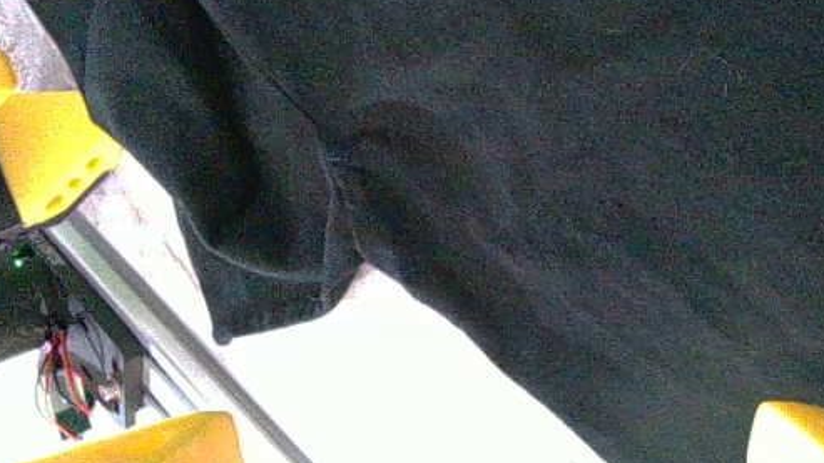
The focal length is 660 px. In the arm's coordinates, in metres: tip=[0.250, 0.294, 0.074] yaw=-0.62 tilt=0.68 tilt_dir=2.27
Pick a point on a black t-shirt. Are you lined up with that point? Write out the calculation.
Black t-shirt: at (644, 74)
Going straight down, the gripper lands at: (664, 295)
Gap right in the picture: about -0.006 m
Gap up in the picture: about 0.046 m
Picture right, in the arm's axes = (cos(yaw), sin(yaw)) = (cos(-0.62), sin(-0.62)) = (0.814, -0.581)
Picture up, in the arm's axes = (-sin(yaw), cos(yaw)) = (0.581, 0.814)
Move = gap right * picture right + gap up * picture up = -0.006 * (0.814, -0.581) + 0.046 * (0.581, 0.814) = (0.022, 0.041) m
New position = tip + move = (0.250, 0.294) + (0.022, 0.041) = (0.272, 0.335) m
Distance to move = sqrt(0.022^2 + 0.041^2) = 0.047 m
Lined up (within 0.02 m)? 0.047 >= 0.02, so no
